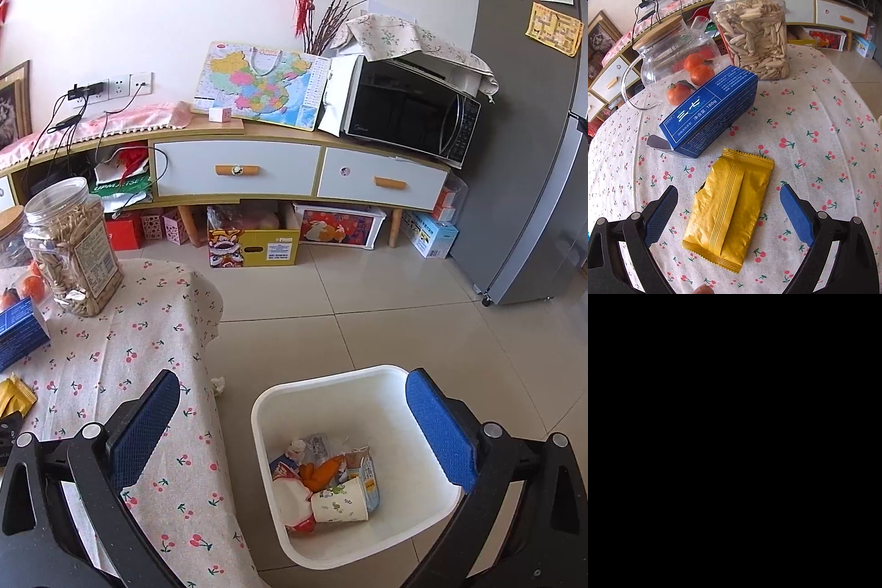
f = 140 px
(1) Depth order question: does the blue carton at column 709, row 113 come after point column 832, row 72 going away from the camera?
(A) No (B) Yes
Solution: A
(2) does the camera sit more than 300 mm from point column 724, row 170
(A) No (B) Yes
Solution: A
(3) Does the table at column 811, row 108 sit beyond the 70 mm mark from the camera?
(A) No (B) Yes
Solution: B
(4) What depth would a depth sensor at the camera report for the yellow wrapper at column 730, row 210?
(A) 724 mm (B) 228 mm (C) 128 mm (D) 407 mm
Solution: C
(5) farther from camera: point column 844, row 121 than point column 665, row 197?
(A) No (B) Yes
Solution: B
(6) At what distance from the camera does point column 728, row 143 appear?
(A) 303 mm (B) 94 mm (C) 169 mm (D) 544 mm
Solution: C
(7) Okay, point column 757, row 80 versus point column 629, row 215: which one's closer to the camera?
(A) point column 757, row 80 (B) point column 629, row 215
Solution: A
